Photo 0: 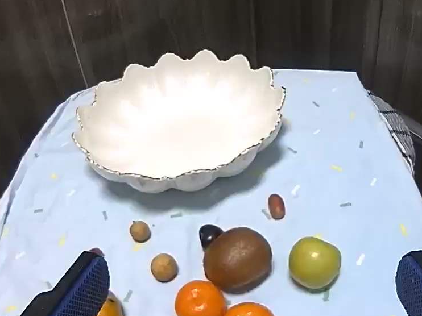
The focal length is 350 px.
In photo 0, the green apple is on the right.
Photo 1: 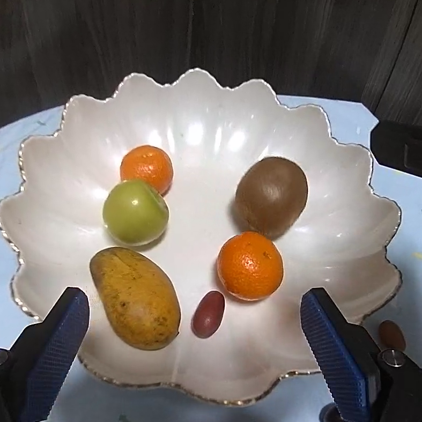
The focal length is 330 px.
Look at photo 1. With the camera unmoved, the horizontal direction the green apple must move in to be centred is right.
